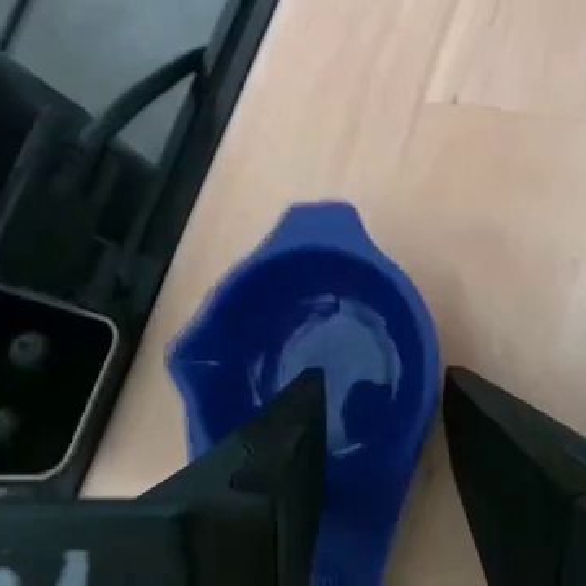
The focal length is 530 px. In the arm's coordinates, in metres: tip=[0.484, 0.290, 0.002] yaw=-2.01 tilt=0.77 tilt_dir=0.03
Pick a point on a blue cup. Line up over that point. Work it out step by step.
Blue cup: pixel (311, 358)
Spot straight below the gripper: (389, 383)
Gap right in the picture ≈ -0.014 m
Gap up in the picture ≈ 0.004 m
Picture right, in the arm's axes = (cos(yaw), sin(yaw)) = (cos(-2.01), sin(-2.01)) = (-0.425, -0.905)
Picture up, in the arm's axes = (-sin(yaw), cos(yaw)) = (0.905, -0.425)
Move = gap right × picture right + gap up × picture up = -0.014 × (-0.425, -0.905) + 0.004 × (0.905, -0.425) = (0.010, 0.011) m
Target = tip + move = (0.484, 0.290) + (0.010, 0.011) = (0.494, 0.301) m
Length of the move = √(0.010² + 0.011²) = 0.015 m
Already lined up (within 0.02 m)? 0.015 < 0.02, so yes
